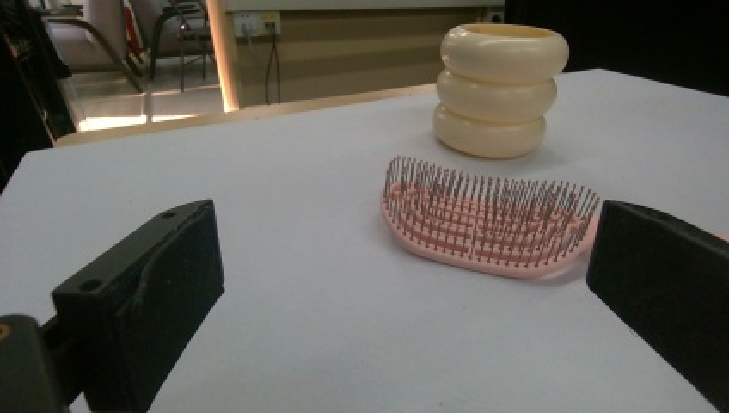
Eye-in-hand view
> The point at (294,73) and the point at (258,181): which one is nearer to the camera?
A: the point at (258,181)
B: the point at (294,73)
A
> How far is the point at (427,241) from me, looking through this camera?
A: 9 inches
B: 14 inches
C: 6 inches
A
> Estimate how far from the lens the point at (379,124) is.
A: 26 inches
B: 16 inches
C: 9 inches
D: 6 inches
B
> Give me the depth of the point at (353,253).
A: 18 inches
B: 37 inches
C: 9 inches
C
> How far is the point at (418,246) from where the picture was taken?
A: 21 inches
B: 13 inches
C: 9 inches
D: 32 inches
C
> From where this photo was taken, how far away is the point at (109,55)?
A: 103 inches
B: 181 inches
A
